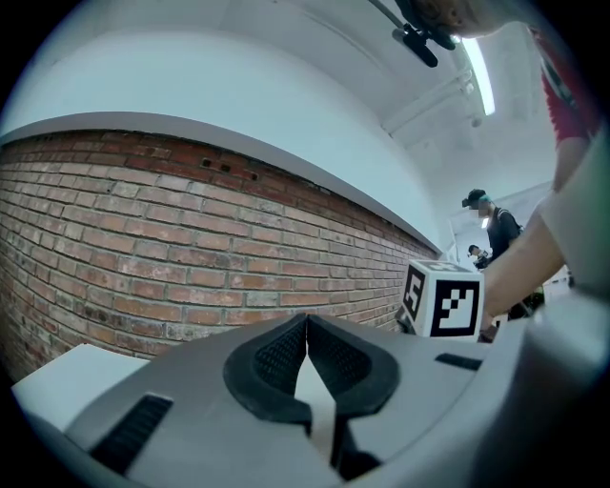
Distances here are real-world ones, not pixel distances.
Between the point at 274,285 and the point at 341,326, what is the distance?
1.502 ft

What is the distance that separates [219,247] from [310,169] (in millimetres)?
479

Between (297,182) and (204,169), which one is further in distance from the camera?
(297,182)

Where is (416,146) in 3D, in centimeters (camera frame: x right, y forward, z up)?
(202.3, 193.1, 176.8)

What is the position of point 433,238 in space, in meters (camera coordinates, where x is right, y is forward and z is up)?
(1.758, 1.587, 0.063)

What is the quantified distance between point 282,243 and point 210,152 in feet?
1.599

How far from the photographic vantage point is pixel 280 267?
1.775ft

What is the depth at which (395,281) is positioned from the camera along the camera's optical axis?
1.022 m

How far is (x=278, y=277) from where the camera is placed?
52.7 centimetres

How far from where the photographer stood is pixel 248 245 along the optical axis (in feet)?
1.614

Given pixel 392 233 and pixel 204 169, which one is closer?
pixel 204 169

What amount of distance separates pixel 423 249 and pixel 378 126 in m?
1.724

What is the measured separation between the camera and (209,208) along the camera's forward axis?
442 mm

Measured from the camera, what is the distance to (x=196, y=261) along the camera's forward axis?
0.392m

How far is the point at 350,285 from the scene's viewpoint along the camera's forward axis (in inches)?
28.67

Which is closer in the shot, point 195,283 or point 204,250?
point 195,283

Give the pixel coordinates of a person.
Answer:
(492, 223)

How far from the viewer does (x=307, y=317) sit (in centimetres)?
10.7
